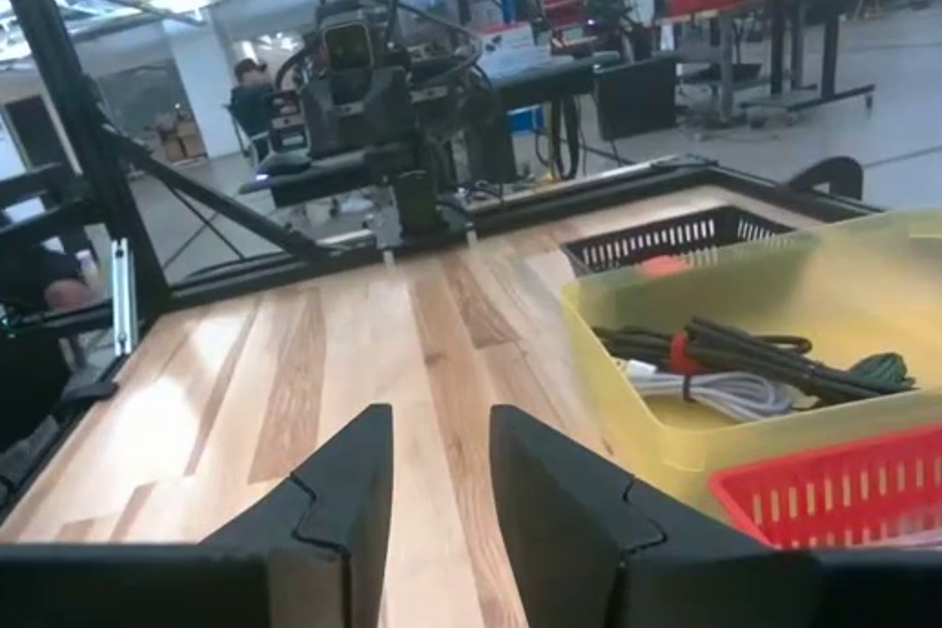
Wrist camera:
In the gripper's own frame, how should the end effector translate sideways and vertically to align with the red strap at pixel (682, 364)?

6.7 inches right, 3.7 inches down

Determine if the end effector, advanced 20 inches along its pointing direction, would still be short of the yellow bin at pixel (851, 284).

no

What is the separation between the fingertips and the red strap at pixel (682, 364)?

12.0 inches

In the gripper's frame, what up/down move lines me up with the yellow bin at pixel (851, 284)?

2.5 inches down

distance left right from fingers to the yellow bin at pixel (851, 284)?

12.5 inches right

